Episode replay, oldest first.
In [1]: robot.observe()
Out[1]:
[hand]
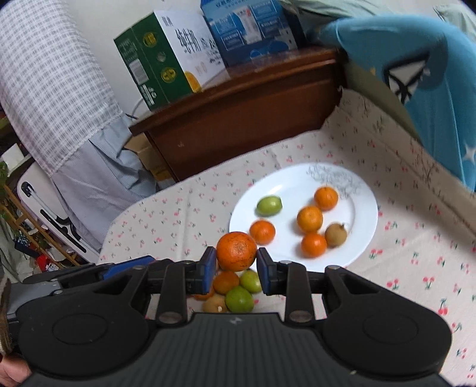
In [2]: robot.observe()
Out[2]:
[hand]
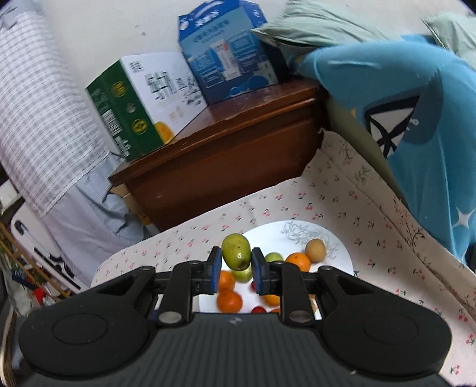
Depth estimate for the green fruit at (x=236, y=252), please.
roughly 0.143 meters
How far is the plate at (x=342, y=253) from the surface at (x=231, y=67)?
roughly 0.521 meters
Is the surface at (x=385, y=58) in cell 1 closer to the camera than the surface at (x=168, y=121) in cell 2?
yep
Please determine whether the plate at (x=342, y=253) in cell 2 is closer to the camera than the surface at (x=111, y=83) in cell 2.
yep
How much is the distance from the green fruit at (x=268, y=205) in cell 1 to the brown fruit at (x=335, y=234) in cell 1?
roughly 0.107 meters
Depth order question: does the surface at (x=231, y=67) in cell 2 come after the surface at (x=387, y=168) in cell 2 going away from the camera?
yep
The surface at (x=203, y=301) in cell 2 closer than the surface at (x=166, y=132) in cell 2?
yep
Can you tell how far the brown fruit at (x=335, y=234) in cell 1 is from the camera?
roughly 0.227 meters
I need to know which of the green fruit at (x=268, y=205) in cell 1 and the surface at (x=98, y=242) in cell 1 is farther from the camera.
the surface at (x=98, y=242) in cell 1
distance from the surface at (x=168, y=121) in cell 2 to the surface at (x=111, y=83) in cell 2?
roughly 0.150 meters
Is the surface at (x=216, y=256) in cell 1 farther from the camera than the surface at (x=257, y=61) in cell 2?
nope
